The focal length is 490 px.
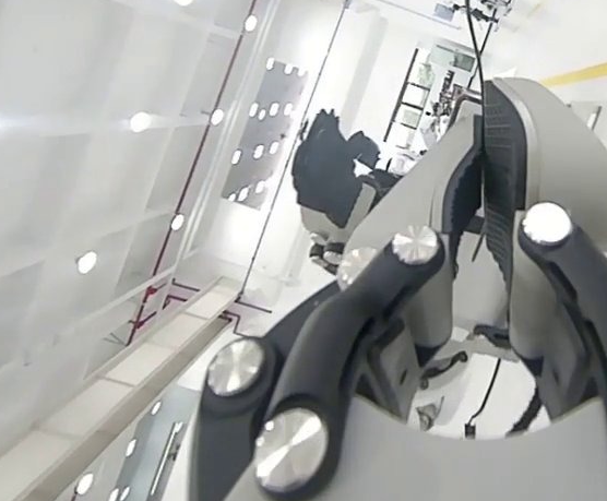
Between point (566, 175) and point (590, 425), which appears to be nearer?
point (590, 425)

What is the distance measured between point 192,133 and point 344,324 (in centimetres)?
831.6

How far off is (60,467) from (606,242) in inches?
303.30

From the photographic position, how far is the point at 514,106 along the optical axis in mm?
96

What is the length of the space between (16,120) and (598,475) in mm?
6339

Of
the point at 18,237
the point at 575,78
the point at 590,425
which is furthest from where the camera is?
the point at 18,237

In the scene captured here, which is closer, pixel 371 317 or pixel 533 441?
pixel 533 441

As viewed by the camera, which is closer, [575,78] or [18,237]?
[575,78]

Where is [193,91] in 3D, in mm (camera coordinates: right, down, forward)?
(-1565, -2333, 7679)

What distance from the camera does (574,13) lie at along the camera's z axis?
3383 millimetres

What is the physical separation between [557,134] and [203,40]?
7879 mm

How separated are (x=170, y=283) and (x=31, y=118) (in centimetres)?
356.3

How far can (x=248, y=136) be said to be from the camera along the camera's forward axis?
819.8 centimetres

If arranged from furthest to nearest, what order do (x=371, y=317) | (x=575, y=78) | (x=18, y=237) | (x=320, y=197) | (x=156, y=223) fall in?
1. (x=156, y=223)
2. (x=18, y=237)
3. (x=575, y=78)
4. (x=320, y=197)
5. (x=371, y=317)

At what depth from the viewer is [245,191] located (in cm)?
838.2

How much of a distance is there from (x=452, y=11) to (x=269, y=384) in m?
7.41

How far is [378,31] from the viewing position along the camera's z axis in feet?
23.18

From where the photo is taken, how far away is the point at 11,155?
5.83 metres

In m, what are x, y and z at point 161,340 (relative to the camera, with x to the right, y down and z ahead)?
(-1.722, 1.038, 8.323)

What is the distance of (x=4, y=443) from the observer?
7.34 m

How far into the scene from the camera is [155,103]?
713.5 centimetres

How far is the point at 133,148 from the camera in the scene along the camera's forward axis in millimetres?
7151

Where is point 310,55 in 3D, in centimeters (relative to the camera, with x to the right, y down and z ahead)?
(0.7, -302.1, 764.8)
